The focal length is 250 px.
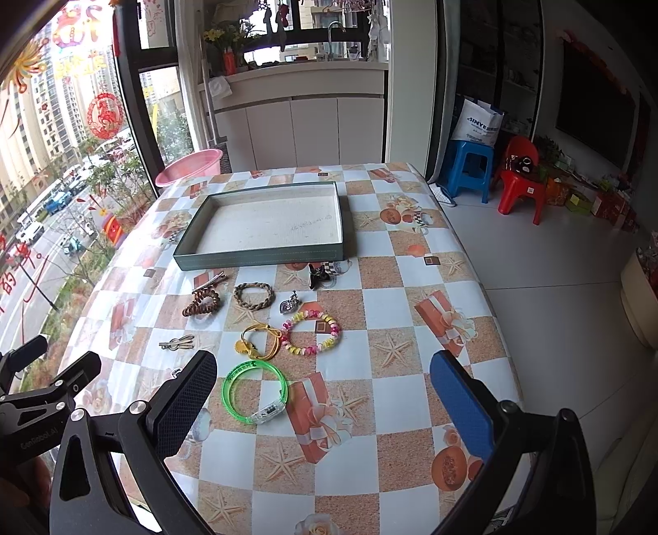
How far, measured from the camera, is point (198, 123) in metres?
1.29

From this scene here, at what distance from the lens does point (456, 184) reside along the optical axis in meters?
1.51

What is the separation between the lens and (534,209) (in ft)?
4.99

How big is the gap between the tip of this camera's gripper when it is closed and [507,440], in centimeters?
9.8

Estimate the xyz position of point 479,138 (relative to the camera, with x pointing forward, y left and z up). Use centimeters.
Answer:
(119.9, -101.1, 91.8)

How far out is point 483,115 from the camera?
1055mm

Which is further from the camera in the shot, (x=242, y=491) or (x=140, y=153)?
(x=140, y=153)

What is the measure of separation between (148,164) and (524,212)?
261.4cm

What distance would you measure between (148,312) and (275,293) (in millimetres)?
223

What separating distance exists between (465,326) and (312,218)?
32.9 cm

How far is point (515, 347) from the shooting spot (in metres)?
0.85

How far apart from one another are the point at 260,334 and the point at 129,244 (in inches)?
16.61

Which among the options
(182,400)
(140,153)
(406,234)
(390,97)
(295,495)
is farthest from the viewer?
(390,97)

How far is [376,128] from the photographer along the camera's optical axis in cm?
137.9

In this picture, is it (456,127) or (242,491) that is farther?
(456,127)

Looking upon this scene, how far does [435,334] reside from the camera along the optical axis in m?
0.30

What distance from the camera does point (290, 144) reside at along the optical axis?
1.49 meters

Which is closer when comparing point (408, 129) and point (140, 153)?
point (140, 153)

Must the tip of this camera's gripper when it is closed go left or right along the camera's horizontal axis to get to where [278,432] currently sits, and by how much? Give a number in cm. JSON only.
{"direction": "left", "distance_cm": 4.8}

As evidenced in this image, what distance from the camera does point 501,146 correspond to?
1.35 meters

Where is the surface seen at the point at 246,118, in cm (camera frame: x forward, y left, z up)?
(132.5, 48.2, 103.8)

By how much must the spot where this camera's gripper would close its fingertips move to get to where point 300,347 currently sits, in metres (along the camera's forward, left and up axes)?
(0.174, 0.028, -0.045)

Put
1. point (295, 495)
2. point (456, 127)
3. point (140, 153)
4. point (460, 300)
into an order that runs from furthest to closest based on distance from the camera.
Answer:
1. point (456, 127)
2. point (140, 153)
3. point (460, 300)
4. point (295, 495)

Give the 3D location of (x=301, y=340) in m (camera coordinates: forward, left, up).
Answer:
(0.308, 0.026, -0.074)

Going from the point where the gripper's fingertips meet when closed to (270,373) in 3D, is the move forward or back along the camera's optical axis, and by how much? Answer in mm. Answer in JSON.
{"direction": "forward", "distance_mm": 151}

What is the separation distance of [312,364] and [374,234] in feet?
0.84

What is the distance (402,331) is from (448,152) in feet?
5.31
